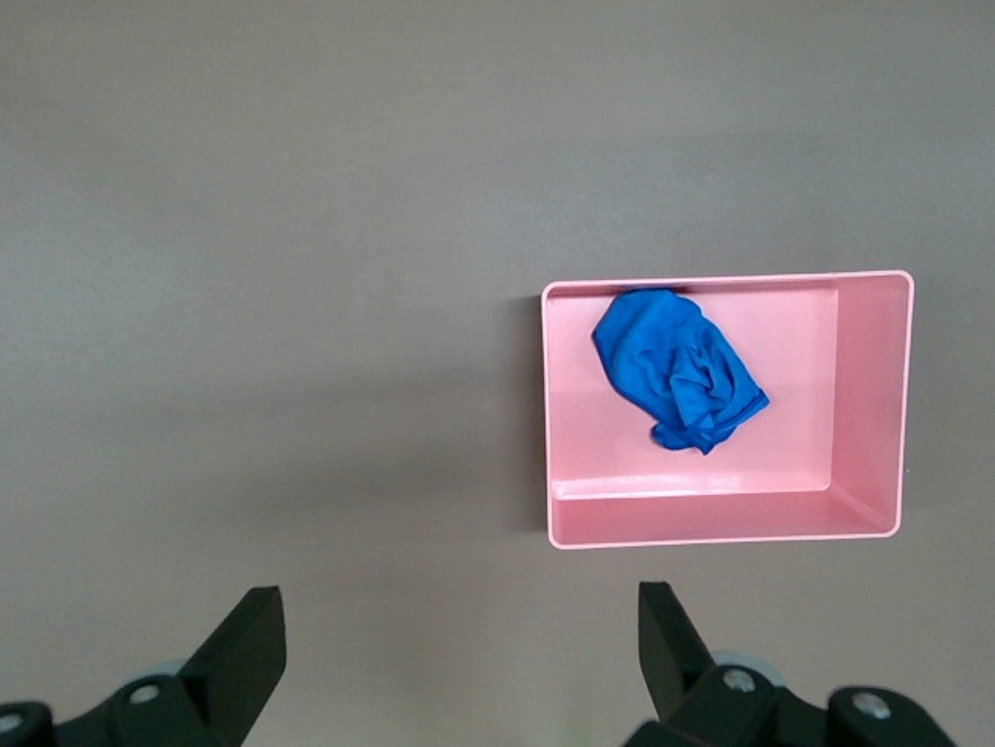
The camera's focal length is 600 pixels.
**The cloth less wide than 4 centimetres? (yes/no)**
no

**How far does the cloth extend at its longest?**
approx. 17.8 centimetres

**Would a 20 centimetres slot accommodate the bin widthwise? (yes/no)**
no

**Roughly how far is the cloth at (x=677, y=371) from the bin at (x=869, y=388) in the actual scene?**
approx. 18.2 centimetres

